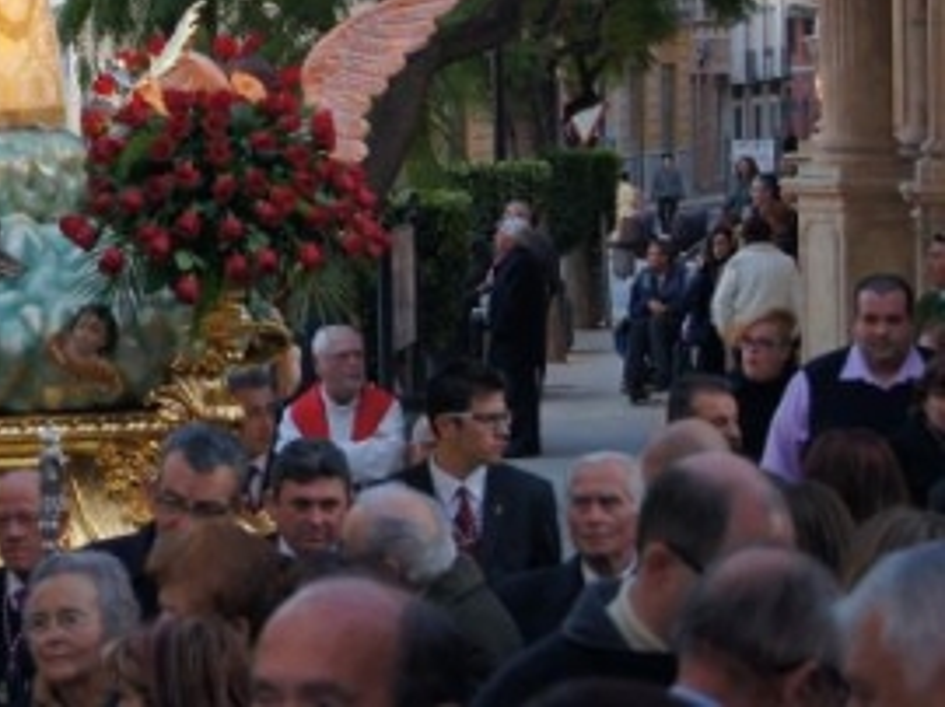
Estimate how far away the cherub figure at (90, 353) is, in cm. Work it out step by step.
Edges: (85, 304), (85, 402)
Physical size ≈ 33.3 cm
Size in the image = 402 - 304 = 98 px
Focal length ≈ 4510 px
Depth = focal length · physical size / size in the image = 4510 · 33.3 / 98 = 1532.5 cm
